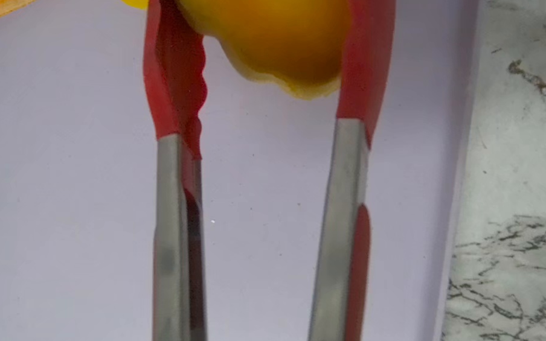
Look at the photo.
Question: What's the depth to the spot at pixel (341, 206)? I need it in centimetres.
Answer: Approx. 7.7 centimeters

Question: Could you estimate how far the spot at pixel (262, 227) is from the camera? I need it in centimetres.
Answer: Approx. 19.8 centimeters

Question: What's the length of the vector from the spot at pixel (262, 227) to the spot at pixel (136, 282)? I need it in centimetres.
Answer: Approx. 7.8 centimeters

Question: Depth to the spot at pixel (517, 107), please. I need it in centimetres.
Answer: Approx. 17.2 centimeters

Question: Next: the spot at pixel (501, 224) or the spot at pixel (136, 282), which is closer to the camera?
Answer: The spot at pixel (501, 224)

